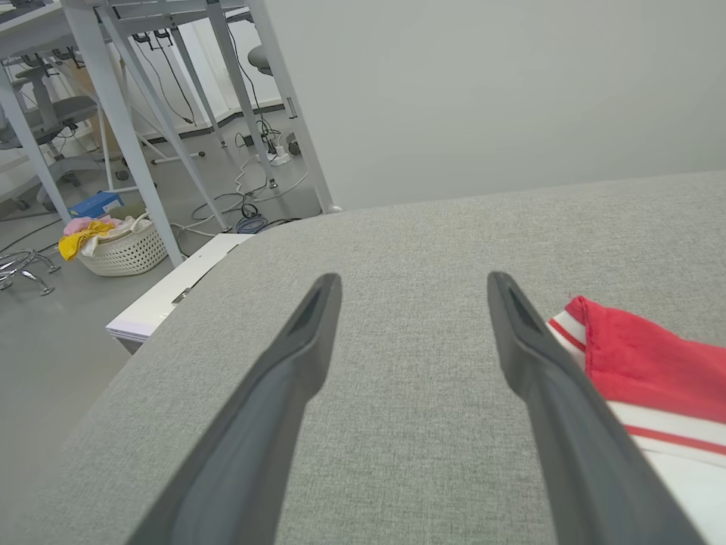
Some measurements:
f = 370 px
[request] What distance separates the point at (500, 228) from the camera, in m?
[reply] 0.335 meters
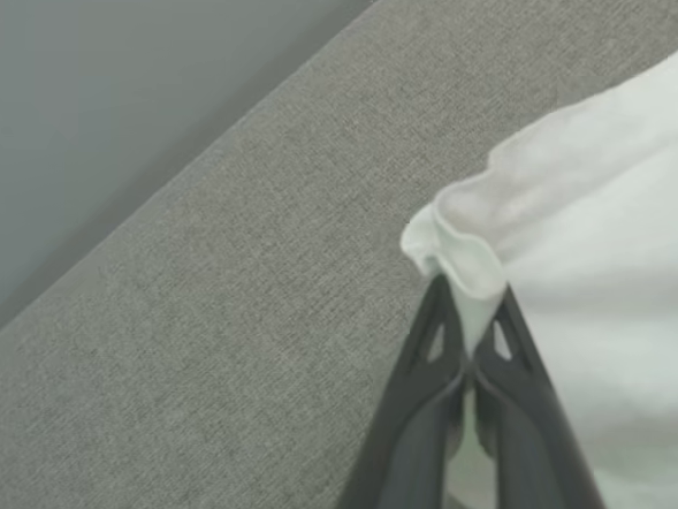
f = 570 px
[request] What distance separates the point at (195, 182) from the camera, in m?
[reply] 0.240 meters
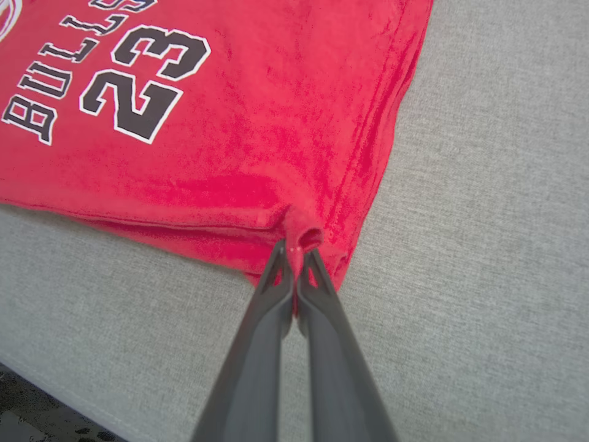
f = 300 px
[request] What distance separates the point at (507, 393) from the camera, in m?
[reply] 0.142 meters
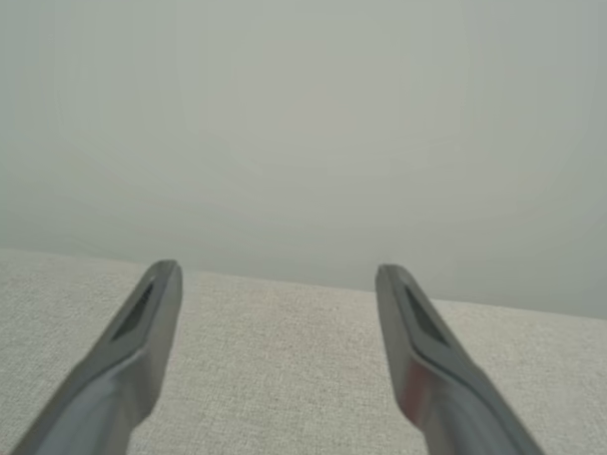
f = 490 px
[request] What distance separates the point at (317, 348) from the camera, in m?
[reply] 0.384 meters
